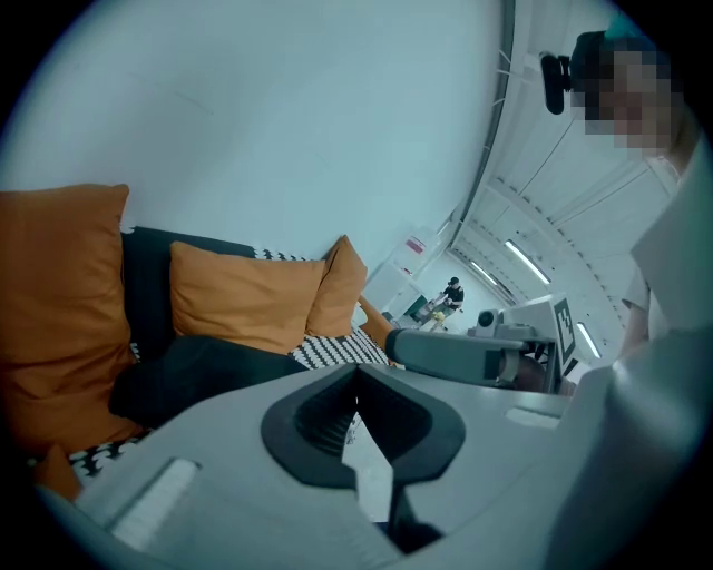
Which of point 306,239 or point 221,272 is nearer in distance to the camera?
point 221,272

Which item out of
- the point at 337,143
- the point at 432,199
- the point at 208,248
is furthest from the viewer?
the point at 432,199

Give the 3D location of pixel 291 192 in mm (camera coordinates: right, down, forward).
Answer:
(-220, -304, 510)

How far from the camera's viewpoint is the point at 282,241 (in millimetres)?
626

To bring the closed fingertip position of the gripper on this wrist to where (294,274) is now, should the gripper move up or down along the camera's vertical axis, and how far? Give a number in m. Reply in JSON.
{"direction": "up", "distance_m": 0.076}

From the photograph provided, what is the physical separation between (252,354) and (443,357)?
41.3cm

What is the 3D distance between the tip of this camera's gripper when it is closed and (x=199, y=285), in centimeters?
38.7

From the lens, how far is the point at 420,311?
4.097 meters

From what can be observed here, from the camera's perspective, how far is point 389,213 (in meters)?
1.082

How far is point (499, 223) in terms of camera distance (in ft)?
8.883

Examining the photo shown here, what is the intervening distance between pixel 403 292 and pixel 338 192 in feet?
6.650

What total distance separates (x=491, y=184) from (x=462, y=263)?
398.8cm

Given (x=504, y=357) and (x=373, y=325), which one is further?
(x=373, y=325)

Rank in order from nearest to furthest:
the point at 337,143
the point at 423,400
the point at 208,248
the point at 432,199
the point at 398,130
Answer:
1. the point at 423,400
2. the point at 208,248
3. the point at 337,143
4. the point at 398,130
5. the point at 432,199

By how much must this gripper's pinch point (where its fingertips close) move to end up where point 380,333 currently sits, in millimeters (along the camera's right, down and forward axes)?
(160, 310, 1013)

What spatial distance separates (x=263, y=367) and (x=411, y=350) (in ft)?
1.296

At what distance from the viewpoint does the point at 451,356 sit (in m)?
0.089

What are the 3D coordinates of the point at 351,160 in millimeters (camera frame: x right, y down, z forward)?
(-18, -480, 582)

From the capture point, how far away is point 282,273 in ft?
1.622

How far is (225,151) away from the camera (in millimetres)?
284

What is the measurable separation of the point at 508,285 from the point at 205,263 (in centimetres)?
653.3

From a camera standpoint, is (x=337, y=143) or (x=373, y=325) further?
(x=373, y=325)

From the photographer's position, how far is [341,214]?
76.7 cm

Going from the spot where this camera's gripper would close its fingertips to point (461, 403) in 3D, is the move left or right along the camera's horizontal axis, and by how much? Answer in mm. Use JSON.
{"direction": "right", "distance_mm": 37}

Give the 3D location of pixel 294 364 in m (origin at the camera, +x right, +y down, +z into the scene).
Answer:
(-0.172, 0.234, 0.424)

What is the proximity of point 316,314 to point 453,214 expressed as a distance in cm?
361.5

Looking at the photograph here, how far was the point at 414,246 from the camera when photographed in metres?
1.516
